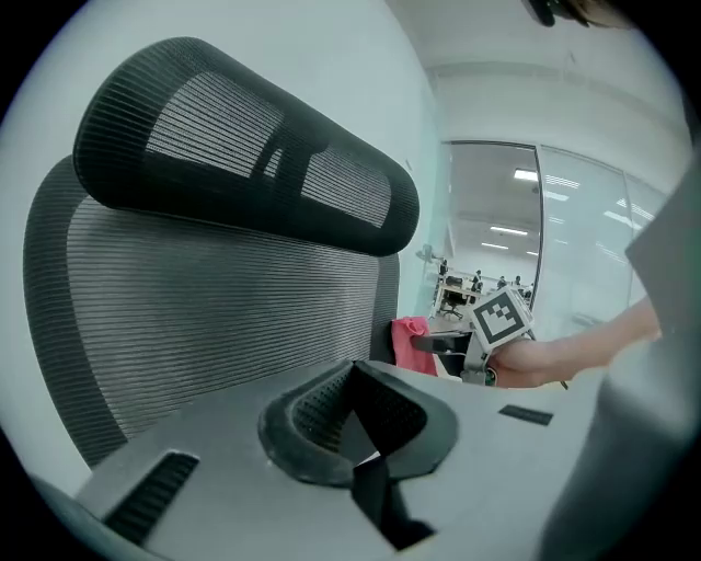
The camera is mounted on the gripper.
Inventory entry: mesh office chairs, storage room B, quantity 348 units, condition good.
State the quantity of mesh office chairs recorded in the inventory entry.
The entry records 348 units.
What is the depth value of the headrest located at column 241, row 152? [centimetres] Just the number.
10.4
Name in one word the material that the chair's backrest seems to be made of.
Mesh
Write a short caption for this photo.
A hand-held gripper with a patterned marker reaches toward a mesh office chair in a bright office.
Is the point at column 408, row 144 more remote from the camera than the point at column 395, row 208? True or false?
True.
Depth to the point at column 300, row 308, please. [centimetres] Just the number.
18.8
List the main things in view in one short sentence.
In view are a black chair back with a headrest, a pinkish-red cloth, grippers, a black-and-white marker, a person's arm, glass panels and ceiling lights.
